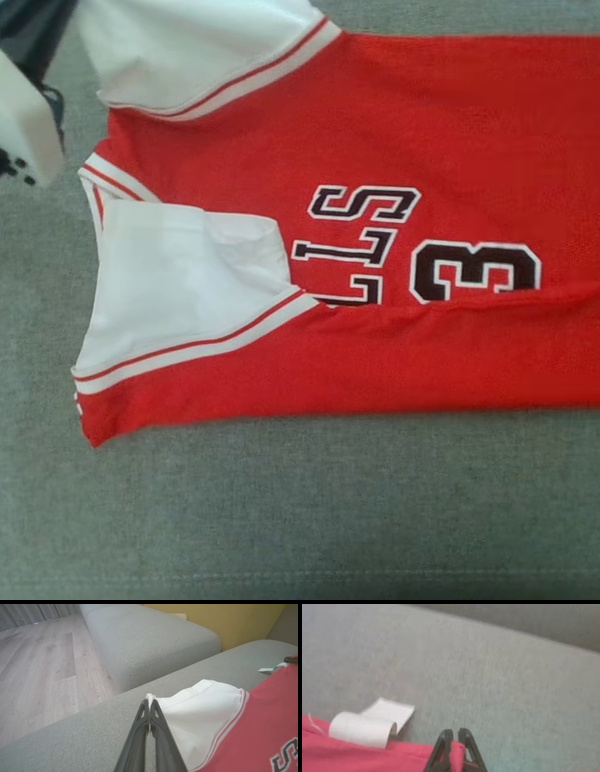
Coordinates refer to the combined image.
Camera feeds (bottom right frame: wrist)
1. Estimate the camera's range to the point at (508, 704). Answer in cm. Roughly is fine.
Close to 14 cm.
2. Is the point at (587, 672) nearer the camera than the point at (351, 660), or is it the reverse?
The point at (351, 660), by the look of it.
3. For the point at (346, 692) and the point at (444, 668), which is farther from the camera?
That would be the point at (444, 668).
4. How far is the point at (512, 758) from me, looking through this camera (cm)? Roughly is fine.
12 cm from the camera.
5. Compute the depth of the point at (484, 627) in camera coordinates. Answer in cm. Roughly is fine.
Somewhere near 20 cm.
